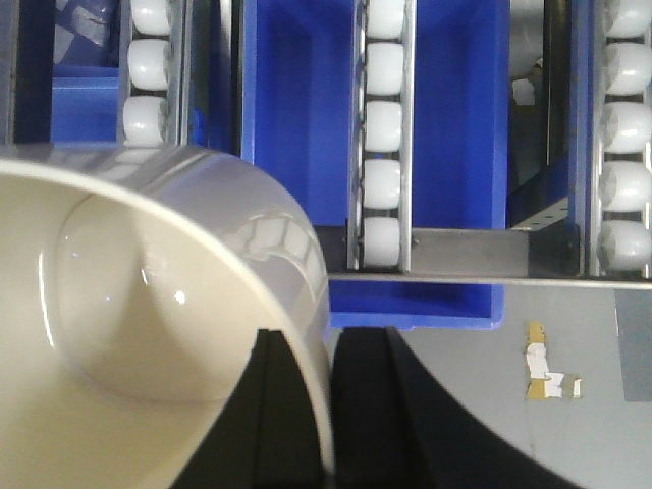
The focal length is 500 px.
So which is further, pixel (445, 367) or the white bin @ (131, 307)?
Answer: Pixel (445, 367) is further.
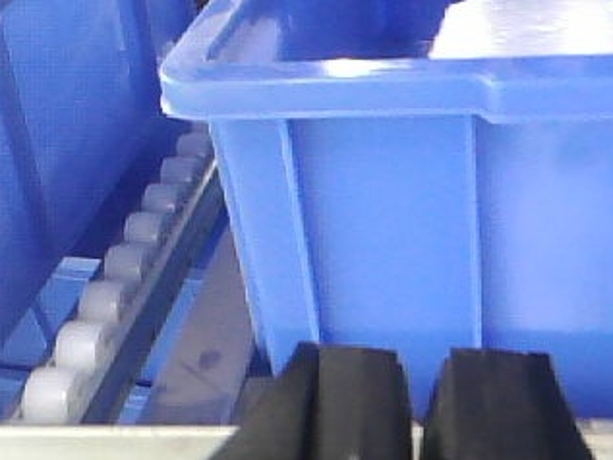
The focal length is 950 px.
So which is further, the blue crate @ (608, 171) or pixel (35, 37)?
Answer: Pixel (35, 37) is further.
